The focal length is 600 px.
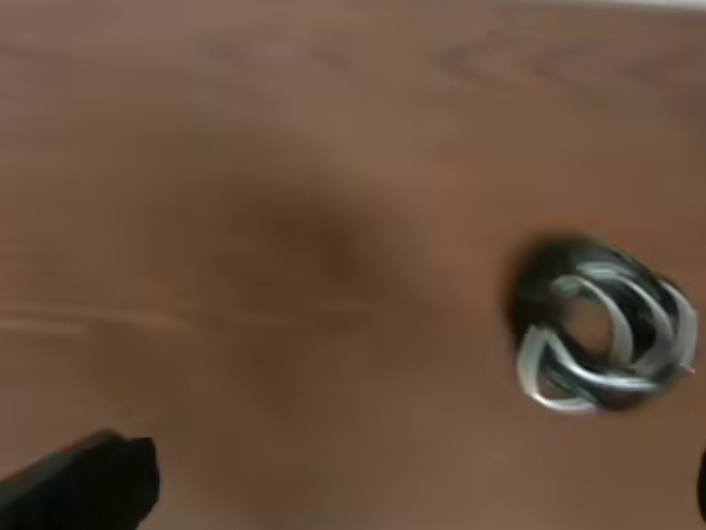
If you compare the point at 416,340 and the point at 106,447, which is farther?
the point at 416,340

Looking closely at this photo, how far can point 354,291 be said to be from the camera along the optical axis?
0.433m

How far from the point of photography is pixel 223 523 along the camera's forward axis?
364 mm

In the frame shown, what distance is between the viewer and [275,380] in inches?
15.81

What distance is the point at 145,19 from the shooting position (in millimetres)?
525

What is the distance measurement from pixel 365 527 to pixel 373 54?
1.257 ft

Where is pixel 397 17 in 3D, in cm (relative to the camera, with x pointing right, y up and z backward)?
(4.3, 23.1, -55.6)

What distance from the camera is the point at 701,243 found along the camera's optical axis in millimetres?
477

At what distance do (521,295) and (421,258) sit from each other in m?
0.080

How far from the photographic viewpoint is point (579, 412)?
1.334 ft

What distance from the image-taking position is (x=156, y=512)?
0.364 metres

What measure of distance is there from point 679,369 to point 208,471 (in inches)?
12.82

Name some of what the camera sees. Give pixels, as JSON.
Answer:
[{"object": "black cables", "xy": [579, 271]}]

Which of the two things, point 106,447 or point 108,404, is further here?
point 108,404

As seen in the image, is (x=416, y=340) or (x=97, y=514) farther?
(x=416, y=340)

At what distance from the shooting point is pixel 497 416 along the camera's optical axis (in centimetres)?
40.2

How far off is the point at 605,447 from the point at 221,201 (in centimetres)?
32.4

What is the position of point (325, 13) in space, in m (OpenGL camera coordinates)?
(-0.024, 0.228, -0.548)
